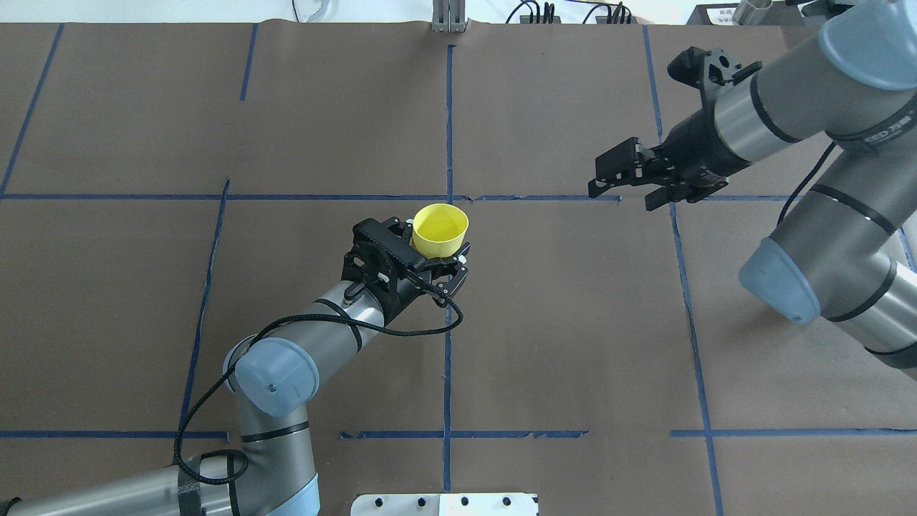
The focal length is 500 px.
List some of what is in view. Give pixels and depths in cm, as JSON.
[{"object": "steel cylinder weight", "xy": [747, 12], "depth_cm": 107.7}, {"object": "aluminium frame post", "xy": [448, 16], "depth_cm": 99.2}]
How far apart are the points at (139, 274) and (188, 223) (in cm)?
11.2
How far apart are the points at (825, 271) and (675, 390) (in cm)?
40.3
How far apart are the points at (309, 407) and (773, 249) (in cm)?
64.7
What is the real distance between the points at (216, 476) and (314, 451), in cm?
22.1
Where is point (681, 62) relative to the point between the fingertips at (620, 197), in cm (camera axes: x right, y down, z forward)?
2.4, -12.5, -12.4
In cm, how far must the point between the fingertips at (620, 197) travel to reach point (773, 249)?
21.6
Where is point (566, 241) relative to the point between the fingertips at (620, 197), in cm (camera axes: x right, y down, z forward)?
-2.2, 5.0, 22.4
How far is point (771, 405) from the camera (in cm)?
77.5
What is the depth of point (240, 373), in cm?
49.2
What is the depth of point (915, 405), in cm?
77.5
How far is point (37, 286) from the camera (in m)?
0.827
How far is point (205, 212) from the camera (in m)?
0.889
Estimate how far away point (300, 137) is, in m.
0.938
